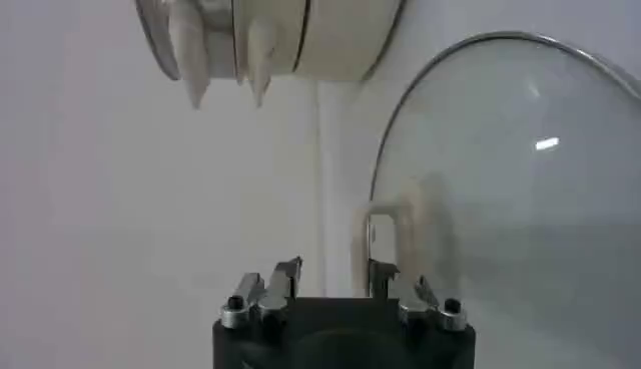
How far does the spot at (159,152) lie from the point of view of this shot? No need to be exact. In this image, the depth of the spot at (159,152) is roughly 0.57 m.
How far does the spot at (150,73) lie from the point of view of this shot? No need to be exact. In this image, the depth of the spot at (150,73) is roughly 0.58 m.
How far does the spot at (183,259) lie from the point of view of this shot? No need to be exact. In this image, the depth of the spot at (183,259) is roughly 0.56 m.
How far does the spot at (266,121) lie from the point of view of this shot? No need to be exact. In this image, the depth of the spot at (266,121) is roughly 0.62 m.
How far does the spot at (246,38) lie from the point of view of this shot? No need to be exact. In this image, the depth of the spot at (246,38) is roughly 0.28 m.
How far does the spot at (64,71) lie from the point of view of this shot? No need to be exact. In this image, the depth of the spot at (64,71) is roughly 0.55 m.
